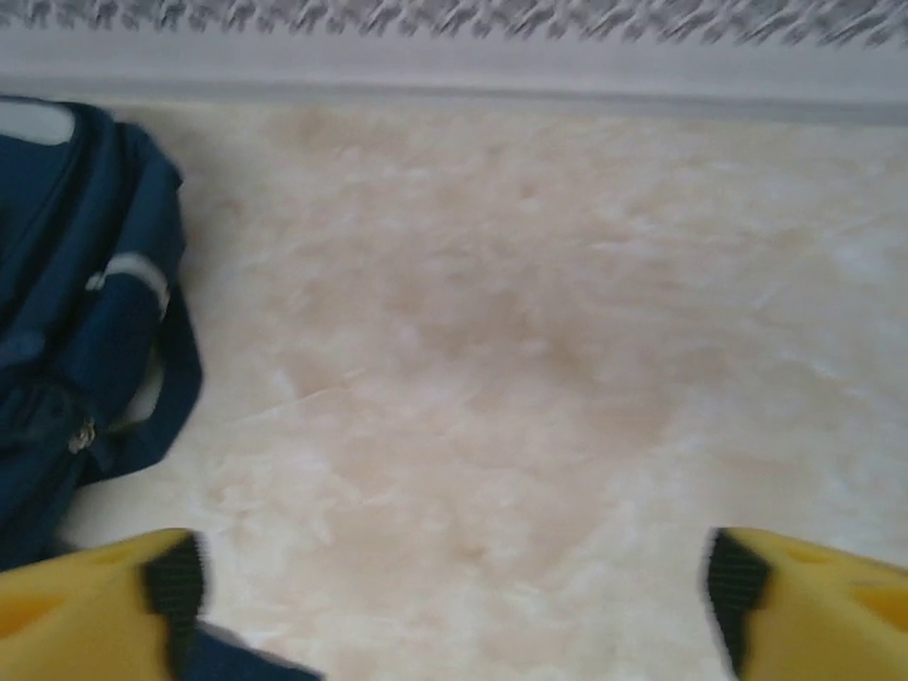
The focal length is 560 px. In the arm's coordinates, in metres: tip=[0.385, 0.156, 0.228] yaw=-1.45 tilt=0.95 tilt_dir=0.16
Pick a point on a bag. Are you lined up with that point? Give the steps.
Bag: pixel (92, 241)
Where the gripper would land if lowered vertically: (483, 616)
Error right in the picture ~ -0.215 m
Error up in the picture ~ 0.190 m
Picture right, in the arm's axes = (cos(yaw), sin(yaw)) = (cos(-1.45), sin(-1.45)) = (0.121, -0.993)
Picture up, in the arm's axes = (-sin(yaw), cos(yaw)) = (0.993, 0.121)
Move = error right * picture right + error up * picture up = -0.215 * (0.121, -0.993) + 0.190 * (0.993, 0.121) = (0.163, 0.236) m
Target = tip + move = (0.385, 0.156) + (0.163, 0.236) = (0.548, 0.392) m
Length of the move = sqrt(0.163**2 + 0.236**2) = 0.287 m
Lined up (within 0.02 m)? 0.287 >= 0.02, so no
